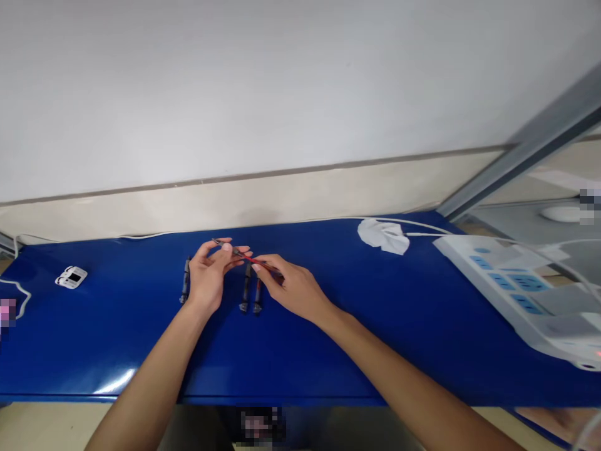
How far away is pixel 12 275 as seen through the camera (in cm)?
26.4

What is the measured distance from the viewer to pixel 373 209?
0.61 meters

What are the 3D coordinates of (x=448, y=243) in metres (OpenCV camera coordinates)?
(0.253, 0.044, 0.556)

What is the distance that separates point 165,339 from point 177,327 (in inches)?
1.04

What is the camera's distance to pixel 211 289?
29.4 cm

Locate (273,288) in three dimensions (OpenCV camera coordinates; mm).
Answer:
(-42, 136, 347)

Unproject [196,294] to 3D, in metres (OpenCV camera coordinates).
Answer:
(-0.151, 0.145, 0.284)

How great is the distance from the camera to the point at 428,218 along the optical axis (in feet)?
2.24

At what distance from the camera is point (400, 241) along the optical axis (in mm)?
515

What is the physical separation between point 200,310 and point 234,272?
0.13 meters

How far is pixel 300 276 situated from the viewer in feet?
1.14

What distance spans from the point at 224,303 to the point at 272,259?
5.55 inches

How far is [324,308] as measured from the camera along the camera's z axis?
0.34 meters

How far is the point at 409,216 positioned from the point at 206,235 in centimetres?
50.5

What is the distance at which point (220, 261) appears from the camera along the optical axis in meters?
0.32

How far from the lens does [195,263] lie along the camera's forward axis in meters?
0.32
